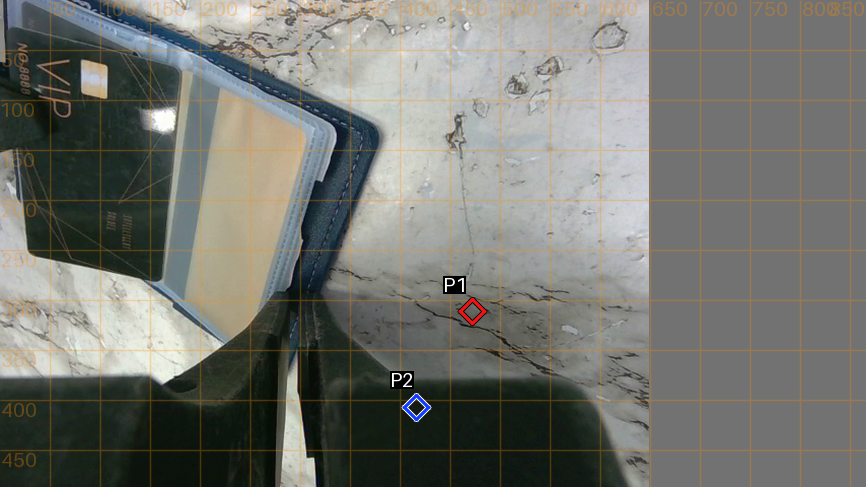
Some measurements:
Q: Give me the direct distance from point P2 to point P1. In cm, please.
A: approx. 10.0 centimeters
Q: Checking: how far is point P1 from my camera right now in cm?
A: approx. 12.5 centimeters
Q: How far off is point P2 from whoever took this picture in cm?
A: approx. 3.2 centimeters
